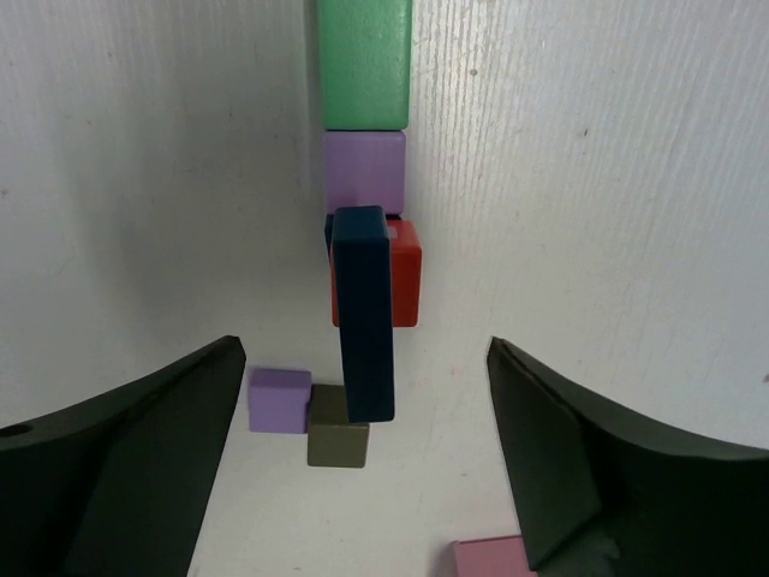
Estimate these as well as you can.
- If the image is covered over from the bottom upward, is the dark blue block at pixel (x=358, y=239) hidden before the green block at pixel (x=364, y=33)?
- Yes.
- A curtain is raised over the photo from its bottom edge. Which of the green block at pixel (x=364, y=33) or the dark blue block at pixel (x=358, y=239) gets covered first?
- The dark blue block.
